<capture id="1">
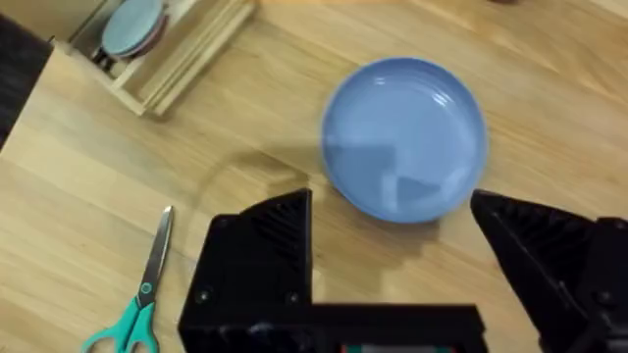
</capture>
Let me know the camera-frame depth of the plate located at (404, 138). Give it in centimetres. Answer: 40.8 centimeters
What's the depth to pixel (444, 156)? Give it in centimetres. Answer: 40.4 centimeters
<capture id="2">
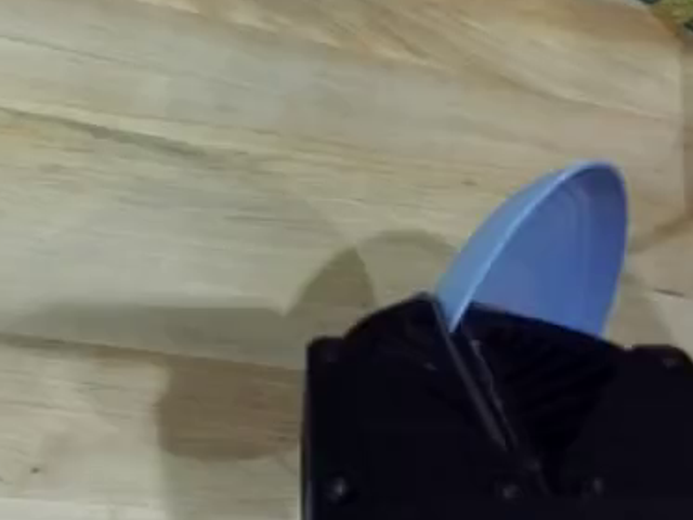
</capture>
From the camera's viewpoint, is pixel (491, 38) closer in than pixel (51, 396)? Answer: Nope
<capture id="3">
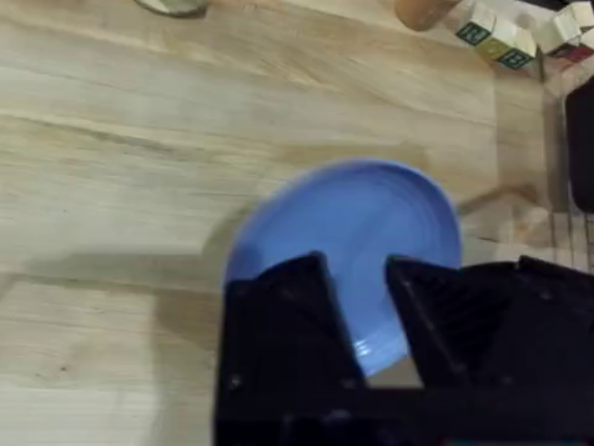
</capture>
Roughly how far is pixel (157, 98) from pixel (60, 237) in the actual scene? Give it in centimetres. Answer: 16.2 centimeters
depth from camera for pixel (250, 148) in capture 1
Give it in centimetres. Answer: 41.6 centimeters
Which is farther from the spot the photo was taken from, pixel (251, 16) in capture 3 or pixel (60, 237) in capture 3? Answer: Pixel (251, 16) in capture 3
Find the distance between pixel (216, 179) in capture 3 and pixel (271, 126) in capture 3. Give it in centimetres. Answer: 8.2 centimeters
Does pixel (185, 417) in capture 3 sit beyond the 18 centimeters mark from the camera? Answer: Yep
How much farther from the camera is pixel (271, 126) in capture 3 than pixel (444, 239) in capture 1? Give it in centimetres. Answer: 6.8 centimeters
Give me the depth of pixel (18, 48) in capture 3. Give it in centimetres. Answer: 39.9 centimeters
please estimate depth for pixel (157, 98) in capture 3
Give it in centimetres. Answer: 43.6 centimeters
